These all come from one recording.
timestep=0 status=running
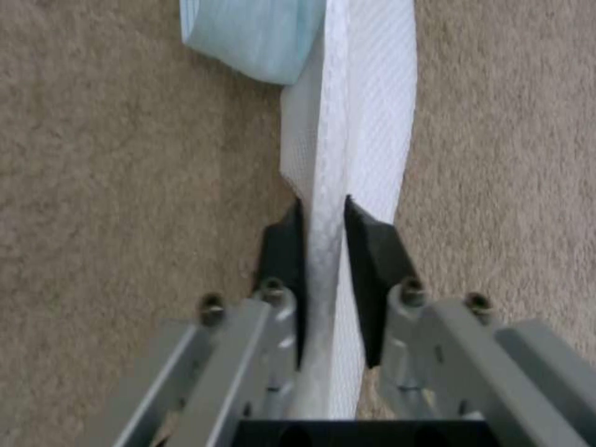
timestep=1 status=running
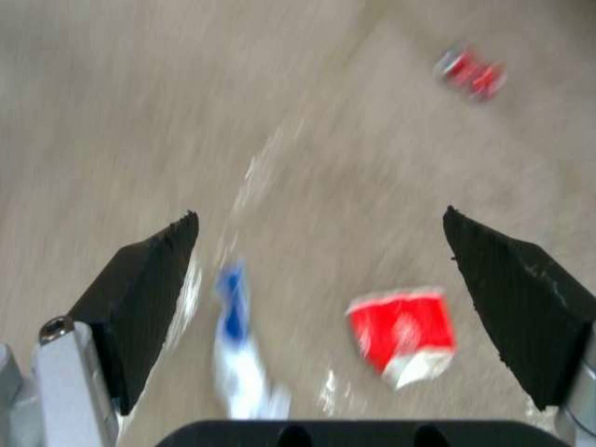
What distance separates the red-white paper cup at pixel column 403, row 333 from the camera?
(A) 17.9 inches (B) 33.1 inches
(A)
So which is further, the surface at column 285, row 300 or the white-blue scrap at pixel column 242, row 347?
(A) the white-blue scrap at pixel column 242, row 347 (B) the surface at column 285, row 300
(B)
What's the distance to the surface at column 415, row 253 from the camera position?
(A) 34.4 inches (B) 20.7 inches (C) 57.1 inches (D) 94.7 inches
(B)
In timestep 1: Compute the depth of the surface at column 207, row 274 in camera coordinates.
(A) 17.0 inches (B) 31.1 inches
(A)
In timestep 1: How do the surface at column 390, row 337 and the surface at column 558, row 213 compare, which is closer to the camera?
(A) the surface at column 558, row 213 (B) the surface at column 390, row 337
(B)
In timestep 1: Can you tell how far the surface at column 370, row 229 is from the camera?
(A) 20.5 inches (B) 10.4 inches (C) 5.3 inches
(A)
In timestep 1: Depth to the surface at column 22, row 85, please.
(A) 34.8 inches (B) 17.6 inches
(B)
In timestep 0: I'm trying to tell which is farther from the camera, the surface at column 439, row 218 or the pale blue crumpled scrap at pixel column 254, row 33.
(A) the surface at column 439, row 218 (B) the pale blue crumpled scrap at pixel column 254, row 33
(A)
